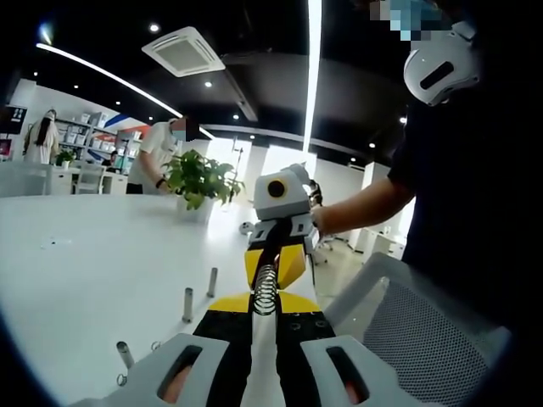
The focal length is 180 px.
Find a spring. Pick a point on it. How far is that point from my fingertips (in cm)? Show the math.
Where the fingertips would meet: at (271, 294), depth ≈ 11.6 cm
Spring: at (266, 277), depth ≈ 13.7 cm
Ahead = object depth - fingertip depth = 13.7 - 11.6 = 2.1 cm
Right of the fingertips ≈ -0.3 cm
Down from the fingertips ≈ -0.5 cm
Distance = √(ahead² + right² + down²) = √(2.1² + (-0.3)² + (-0.5)²) = 2.2 cm
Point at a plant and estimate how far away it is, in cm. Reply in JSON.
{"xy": [197, 177], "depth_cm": 75.4}
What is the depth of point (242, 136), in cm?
534.4
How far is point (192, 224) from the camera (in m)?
0.750
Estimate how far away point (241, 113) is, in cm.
424.7
